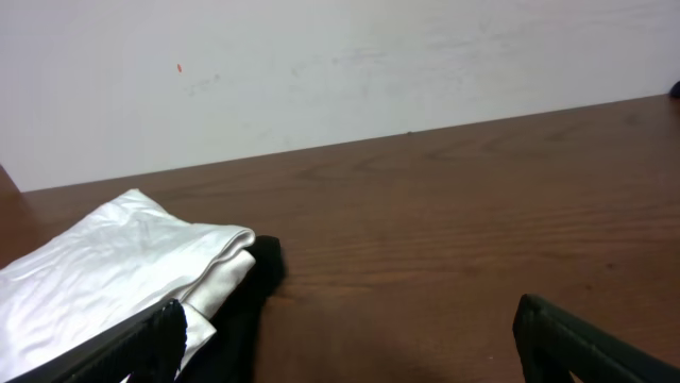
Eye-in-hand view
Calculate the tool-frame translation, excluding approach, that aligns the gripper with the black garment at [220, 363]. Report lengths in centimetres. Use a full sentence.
The gripper is lined up with the black garment at [220, 363] once it moves 8.2 cm left and 13.4 cm down.
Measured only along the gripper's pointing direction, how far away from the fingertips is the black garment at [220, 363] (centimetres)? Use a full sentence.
The forward offset of the black garment at [220, 363] from the gripper's fingertips along the approach axis is 8.6 cm.
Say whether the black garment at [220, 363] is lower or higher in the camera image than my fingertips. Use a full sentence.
In the camera image, the black garment at [220, 363] appears lower than the fingertips.
